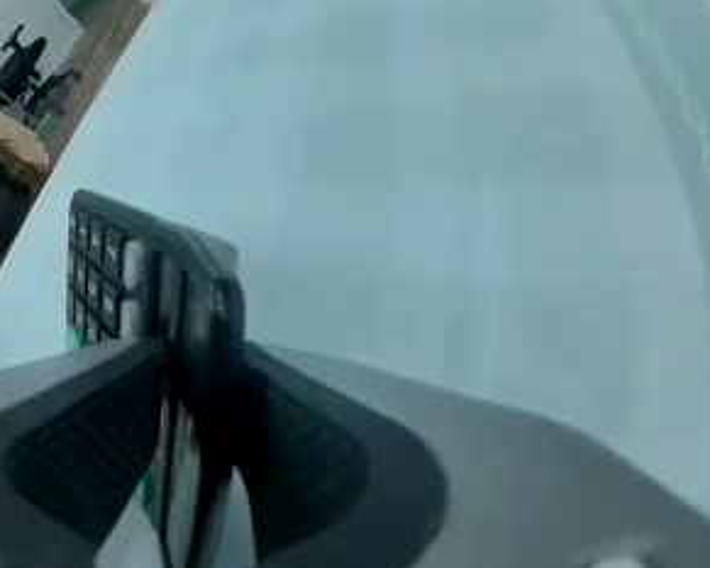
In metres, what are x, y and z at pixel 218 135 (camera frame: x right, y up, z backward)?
(-0.088, 0.098, -0.222)

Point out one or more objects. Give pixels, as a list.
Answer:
- pale table (581,142)

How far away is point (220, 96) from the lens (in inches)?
9.24

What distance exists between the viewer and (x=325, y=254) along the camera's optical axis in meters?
0.180

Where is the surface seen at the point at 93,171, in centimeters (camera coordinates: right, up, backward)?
(-21.2, 8.3, -24.1)

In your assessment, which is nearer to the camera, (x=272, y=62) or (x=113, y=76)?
(x=272, y=62)

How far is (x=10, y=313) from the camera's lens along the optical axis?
8.19 inches

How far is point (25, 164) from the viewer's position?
1.500m

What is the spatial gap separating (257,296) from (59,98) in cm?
300.5

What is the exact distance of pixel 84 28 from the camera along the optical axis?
7.326 feet

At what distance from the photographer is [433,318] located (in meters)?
0.161

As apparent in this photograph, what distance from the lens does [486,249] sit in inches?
6.49

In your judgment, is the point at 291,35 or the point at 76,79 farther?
the point at 76,79

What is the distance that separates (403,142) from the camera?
0.190m

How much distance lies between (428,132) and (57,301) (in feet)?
0.852

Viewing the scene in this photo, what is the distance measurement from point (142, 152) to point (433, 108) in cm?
21.0

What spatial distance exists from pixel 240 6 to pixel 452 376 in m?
0.348

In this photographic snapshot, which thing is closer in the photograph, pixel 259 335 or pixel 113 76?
pixel 259 335
